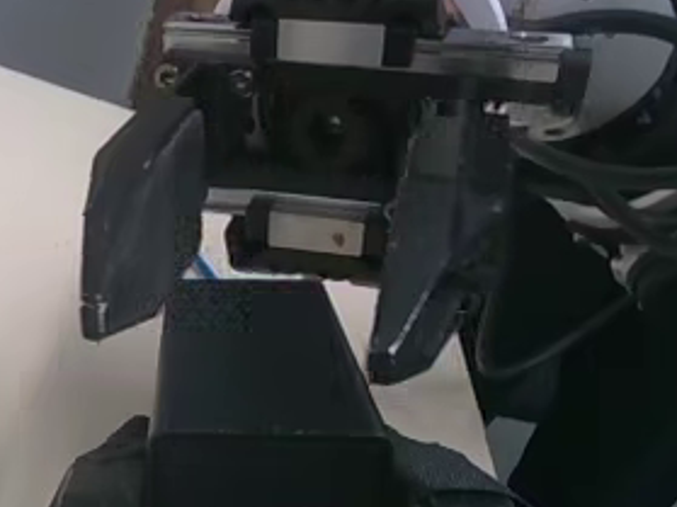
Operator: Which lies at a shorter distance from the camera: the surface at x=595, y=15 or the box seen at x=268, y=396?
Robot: The box seen at x=268, y=396
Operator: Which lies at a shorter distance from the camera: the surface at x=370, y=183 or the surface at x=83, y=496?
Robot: The surface at x=83, y=496
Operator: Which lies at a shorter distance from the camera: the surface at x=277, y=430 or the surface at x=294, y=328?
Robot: The surface at x=277, y=430
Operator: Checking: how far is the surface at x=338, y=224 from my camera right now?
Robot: 0.191 metres
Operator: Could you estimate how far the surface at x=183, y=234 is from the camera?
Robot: 0.173 metres
